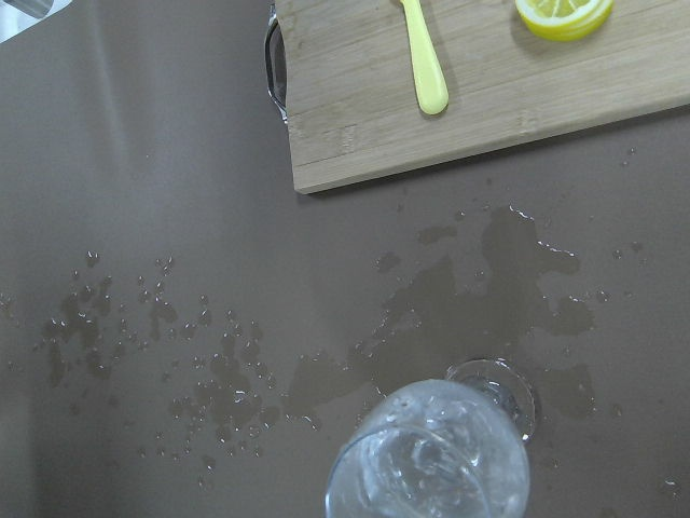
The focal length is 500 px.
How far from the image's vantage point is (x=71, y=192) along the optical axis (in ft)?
1.78

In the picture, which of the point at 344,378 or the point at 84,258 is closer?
the point at 344,378

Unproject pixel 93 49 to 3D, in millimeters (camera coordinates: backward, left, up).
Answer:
(-547, 278, 229)

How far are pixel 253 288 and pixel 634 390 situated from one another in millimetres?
298

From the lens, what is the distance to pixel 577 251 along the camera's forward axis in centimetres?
34.0

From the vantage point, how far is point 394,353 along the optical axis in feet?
1.26

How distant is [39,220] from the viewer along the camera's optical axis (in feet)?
1.83

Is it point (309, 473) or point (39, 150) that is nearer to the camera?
point (309, 473)

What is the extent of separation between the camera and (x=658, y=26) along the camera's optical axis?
0.32m

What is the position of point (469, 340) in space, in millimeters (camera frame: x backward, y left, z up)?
(-363, -90, -60)

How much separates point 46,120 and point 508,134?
0.51 meters

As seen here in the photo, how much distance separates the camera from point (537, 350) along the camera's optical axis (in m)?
0.34

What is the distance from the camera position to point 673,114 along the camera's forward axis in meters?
0.33

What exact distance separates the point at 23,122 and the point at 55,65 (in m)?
0.08

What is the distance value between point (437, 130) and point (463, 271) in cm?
10.7

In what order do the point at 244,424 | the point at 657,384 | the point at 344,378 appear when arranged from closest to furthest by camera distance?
1. the point at 657,384
2. the point at 344,378
3. the point at 244,424

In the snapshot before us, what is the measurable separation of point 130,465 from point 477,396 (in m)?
0.40

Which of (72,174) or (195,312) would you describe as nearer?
(195,312)

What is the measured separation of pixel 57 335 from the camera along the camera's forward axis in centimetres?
53.2

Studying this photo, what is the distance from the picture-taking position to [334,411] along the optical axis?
400 mm

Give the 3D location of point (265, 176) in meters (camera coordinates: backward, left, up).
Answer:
(-0.445, 0.072, 0.072)

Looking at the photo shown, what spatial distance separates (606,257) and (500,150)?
0.10m

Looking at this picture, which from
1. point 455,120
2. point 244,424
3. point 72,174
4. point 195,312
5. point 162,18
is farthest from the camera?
point 72,174
